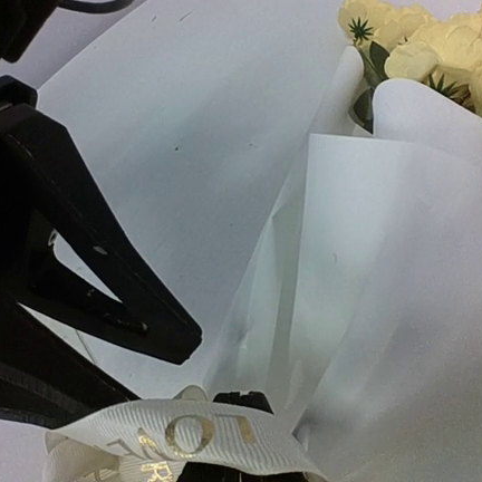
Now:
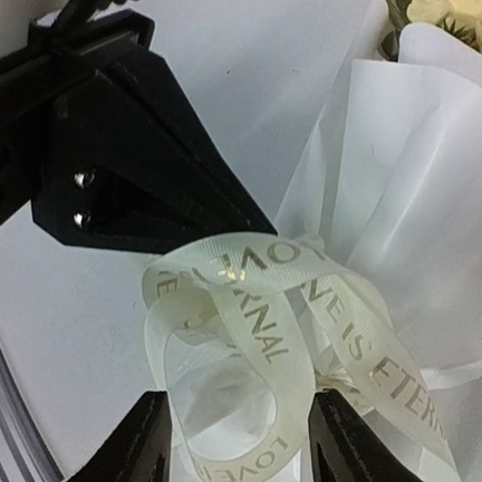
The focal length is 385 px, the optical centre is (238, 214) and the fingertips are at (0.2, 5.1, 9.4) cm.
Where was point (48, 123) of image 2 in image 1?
out of view
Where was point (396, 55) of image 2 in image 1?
[371, 119]
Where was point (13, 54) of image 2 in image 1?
out of view
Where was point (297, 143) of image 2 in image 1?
[254, 235]
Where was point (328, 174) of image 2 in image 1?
[285, 282]
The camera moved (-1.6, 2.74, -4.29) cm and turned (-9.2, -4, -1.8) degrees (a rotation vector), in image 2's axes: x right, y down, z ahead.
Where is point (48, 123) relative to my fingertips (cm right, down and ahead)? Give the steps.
In image 1: out of view, so can't triangulate
Depth by eye ≈ 9.8 cm
Right of the camera ≈ -5.4 cm
Down from the camera ≈ -2.6 cm
From the fingertips = (right, down, depth) − fingertips = (-5.4, -2.6, 9.8) − (0.2, 5.1, 9.4) = (-5.6, -7.7, 0.4) cm
Between the fingers? no
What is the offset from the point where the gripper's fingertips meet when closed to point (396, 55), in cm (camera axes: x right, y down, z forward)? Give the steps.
In image 1: (371, 119)
Lens distortion: too large to triangulate
Depth by eye ≈ 22.2 cm
Right of the camera ≈ 10.3 cm
Down from the camera ≈ -10.4 cm
From the fingertips = (right, down, depth) − fingertips = (10.3, -10.4, 22.2) − (0.2, 5.1, 9.4) = (10.1, -15.5, 12.8) cm
Between the fingers? no
